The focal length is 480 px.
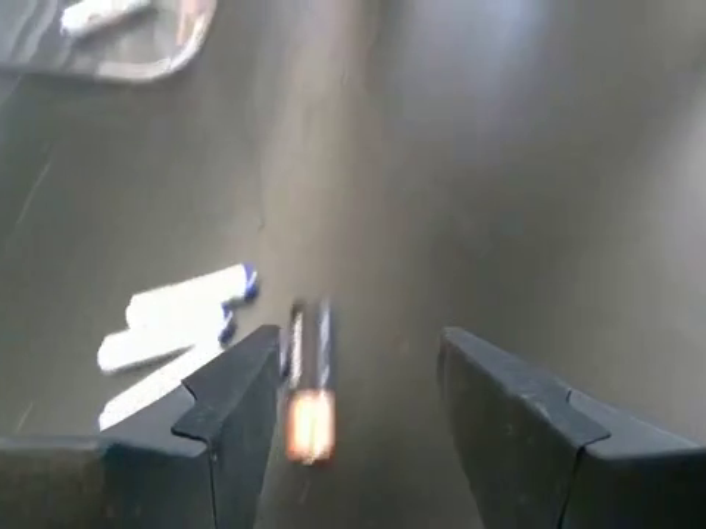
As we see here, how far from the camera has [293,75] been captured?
206 mm

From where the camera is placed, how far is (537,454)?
68 mm

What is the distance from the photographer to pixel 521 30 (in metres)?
0.224

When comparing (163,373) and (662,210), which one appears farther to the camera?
(662,210)

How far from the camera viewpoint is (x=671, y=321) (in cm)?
17.2

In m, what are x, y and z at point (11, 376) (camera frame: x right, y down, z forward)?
(-0.115, 0.038, 0.149)

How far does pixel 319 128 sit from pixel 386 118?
2.8 centimetres

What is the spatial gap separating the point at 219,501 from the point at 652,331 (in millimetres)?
162

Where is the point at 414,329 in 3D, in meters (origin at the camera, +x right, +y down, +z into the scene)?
(0.020, 0.022, 0.165)

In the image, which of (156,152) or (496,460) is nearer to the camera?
(496,460)

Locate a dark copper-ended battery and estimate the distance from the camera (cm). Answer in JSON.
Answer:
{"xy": [311, 385], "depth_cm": 15.2}

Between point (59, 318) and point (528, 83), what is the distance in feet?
0.688

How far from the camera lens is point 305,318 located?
0.164 m

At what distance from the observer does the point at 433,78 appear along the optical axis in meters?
0.209

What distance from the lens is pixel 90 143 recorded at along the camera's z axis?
18.6 centimetres

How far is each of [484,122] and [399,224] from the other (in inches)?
2.40

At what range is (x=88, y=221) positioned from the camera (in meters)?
0.173

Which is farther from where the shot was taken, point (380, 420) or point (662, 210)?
point (662, 210)
